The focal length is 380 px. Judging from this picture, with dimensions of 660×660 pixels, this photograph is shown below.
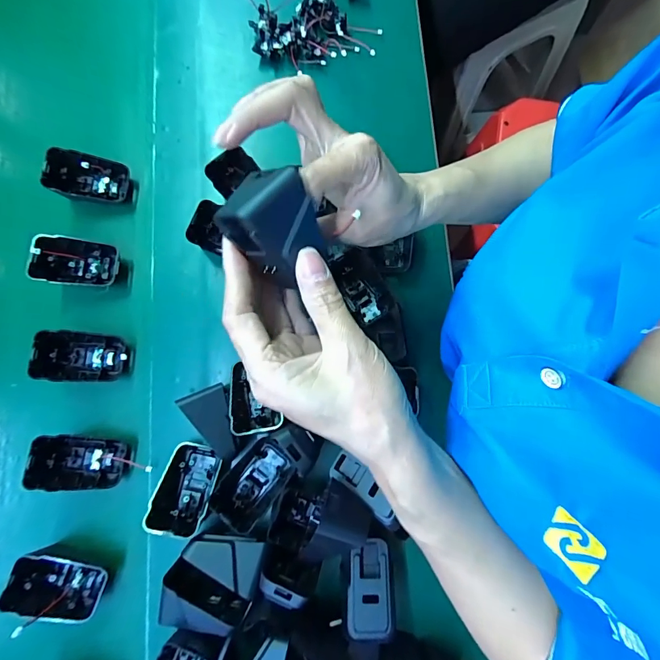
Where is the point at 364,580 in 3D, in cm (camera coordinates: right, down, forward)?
(2.8, 19.2, 30.3)

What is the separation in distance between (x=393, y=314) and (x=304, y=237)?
0.161m

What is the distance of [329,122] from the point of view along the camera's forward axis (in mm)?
218

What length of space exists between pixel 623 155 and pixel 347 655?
1.231ft

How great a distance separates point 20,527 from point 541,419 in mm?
448

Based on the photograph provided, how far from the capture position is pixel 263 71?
1.362ft

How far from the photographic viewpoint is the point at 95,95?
67.0 centimetres

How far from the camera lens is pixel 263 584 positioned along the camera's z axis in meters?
0.286

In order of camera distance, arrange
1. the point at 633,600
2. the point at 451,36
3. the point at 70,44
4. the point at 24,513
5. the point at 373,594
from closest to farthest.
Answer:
the point at 633,600 < the point at 373,594 < the point at 24,513 < the point at 70,44 < the point at 451,36

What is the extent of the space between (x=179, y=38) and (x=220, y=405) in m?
0.413

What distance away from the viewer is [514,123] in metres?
0.666

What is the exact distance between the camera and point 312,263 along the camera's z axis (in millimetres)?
203

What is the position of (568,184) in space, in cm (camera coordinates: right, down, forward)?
(13.2, -8.1, 19.8)

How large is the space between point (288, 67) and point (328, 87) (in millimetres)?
48

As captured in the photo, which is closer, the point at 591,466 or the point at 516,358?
the point at 591,466

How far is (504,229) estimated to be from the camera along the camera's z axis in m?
0.237

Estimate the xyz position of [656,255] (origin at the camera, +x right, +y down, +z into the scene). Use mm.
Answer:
(118, -27, 130)

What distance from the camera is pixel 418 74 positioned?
0.422 metres

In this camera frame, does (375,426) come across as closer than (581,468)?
No

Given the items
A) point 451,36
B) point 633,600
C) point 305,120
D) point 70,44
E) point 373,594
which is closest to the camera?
point 633,600

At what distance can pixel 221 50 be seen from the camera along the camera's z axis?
1.376ft

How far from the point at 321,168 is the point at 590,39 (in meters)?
1.164

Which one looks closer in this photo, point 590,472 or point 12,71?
point 590,472
